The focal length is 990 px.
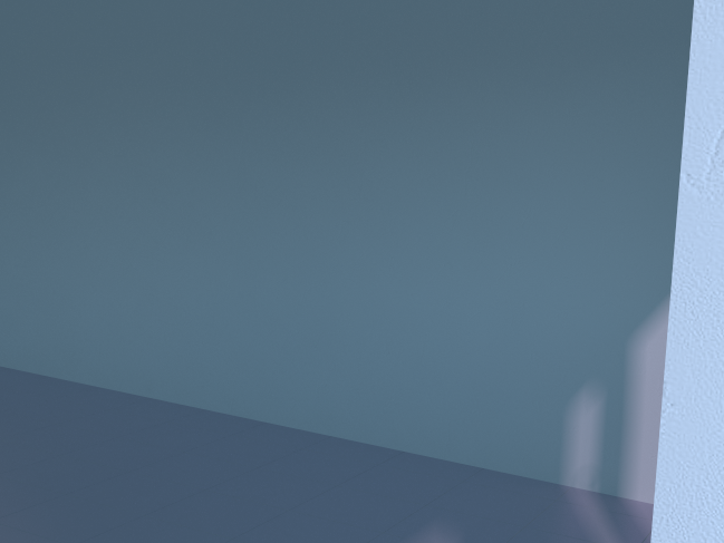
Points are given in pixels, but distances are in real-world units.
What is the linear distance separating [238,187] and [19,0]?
1.95m

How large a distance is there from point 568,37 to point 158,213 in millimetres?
2244

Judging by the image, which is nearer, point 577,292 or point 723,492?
point 723,492

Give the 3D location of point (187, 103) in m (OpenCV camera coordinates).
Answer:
(-0.88, -0.85, 5.02)

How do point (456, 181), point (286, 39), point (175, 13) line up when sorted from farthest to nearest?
point (175, 13), point (286, 39), point (456, 181)

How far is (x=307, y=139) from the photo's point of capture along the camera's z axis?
15.3 feet

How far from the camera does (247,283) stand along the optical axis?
4.84 metres

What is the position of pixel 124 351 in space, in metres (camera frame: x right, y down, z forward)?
(-1.30, 0.44, 5.33)

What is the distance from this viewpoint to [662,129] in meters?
3.90

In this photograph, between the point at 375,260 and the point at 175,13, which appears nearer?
the point at 375,260

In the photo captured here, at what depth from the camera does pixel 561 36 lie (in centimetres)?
412

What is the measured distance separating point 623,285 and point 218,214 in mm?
2023

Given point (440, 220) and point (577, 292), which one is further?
point (440, 220)

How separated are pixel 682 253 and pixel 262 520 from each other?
119 inches

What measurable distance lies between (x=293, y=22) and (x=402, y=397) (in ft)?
6.05

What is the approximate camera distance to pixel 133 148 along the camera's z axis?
5182 millimetres

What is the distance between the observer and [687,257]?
0.65 metres

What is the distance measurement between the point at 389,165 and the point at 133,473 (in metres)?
1.74

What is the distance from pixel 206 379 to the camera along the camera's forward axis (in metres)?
5.02

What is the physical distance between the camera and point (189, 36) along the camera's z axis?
198 inches

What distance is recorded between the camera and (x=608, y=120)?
13.1 ft

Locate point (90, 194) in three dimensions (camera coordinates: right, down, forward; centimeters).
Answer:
(-149, -42, 538)

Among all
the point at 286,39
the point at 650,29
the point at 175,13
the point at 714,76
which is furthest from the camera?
the point at 175,13
